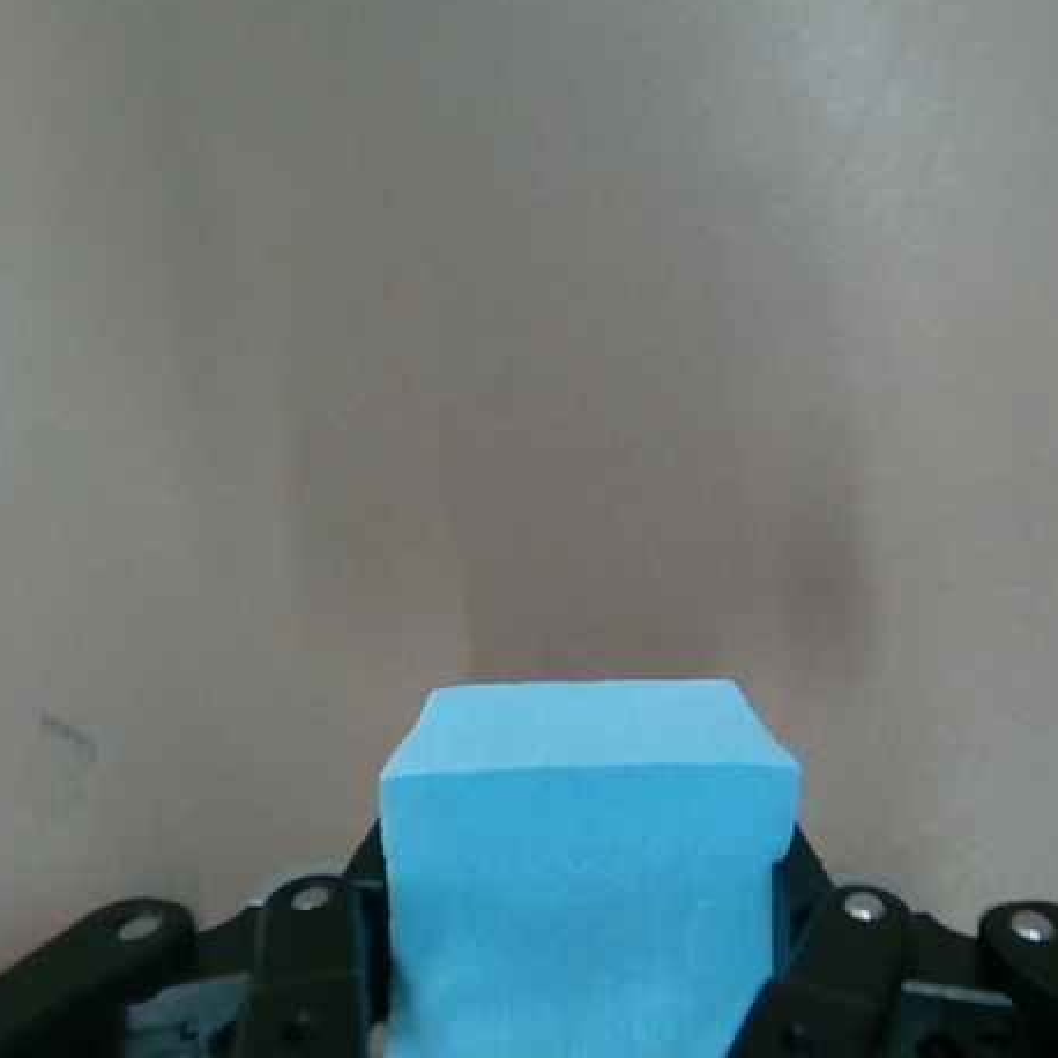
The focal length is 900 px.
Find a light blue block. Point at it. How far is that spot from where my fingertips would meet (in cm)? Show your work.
Where the fingertips would meet: at (593, 852), depth: about 16.4 cm
Light blue block: at (583, 837), depth: about 12.3 cm
Forward = object depth - fingertip depth = 12.3 - 16.4 = -4.1 cm
Right of the fingertips: about 0.1 cm
Down from the fingertips: about -1.8 cm
Distance = sqrt(forward^2 + right^2 + down^2) = sqrt((-4.1)^2 + 0.1^2 + (-1.8)^2) = 4.5 cm
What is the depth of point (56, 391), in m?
0.258
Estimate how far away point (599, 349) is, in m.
0.233
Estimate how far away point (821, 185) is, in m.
0.227
